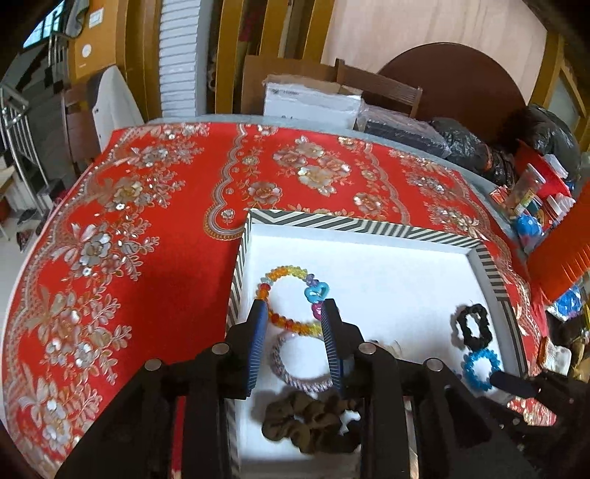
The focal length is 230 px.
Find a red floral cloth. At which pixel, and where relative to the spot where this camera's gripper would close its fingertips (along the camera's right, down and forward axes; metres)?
(155, 206), offset (-0.176, -0.087, 0.112)

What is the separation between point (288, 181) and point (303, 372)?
0.24m

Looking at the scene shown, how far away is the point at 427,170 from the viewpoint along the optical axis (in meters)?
0.44

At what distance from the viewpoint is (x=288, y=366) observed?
0.16 m

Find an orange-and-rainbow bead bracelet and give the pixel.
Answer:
(285,300)

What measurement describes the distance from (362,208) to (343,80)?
67.1cm

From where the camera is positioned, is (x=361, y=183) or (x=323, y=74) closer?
(x=361, y=183)

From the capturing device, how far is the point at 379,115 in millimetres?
571

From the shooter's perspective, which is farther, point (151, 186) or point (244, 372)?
point (151, 186)

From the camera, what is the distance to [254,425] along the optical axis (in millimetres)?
125

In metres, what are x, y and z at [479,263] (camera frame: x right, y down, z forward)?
(0.272, 0.024, 0.253)

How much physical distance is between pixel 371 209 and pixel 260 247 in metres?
0.17

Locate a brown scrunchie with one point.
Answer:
(309, 420)

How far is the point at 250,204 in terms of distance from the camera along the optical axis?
26.8 centimetres

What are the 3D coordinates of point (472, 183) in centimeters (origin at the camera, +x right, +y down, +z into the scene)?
(52.2, -18.9, 50.0)

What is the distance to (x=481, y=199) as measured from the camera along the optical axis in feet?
1.49

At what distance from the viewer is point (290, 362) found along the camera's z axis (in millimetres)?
161

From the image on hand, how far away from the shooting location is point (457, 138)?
0.60m

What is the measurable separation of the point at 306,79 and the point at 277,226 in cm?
67.8

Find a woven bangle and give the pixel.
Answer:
[301,362]
